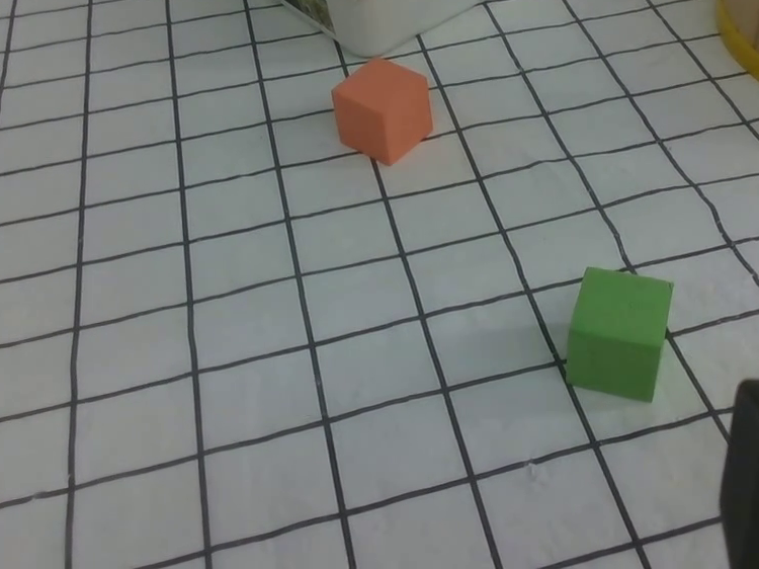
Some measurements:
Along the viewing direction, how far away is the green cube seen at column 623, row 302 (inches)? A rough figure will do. 14 in.
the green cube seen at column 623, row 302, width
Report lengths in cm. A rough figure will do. 3 cm.
